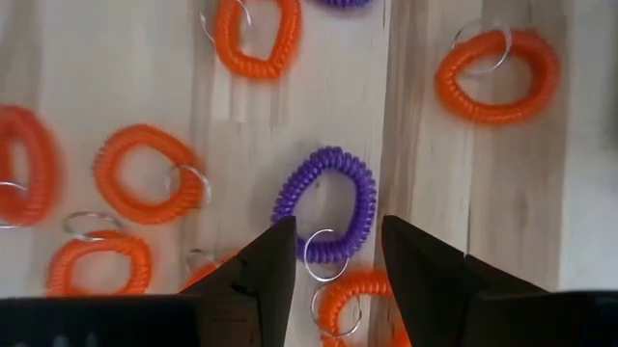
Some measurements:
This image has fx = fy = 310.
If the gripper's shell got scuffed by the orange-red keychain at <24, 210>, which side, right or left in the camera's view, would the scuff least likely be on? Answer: right
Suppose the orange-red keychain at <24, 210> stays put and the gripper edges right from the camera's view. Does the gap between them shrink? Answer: no
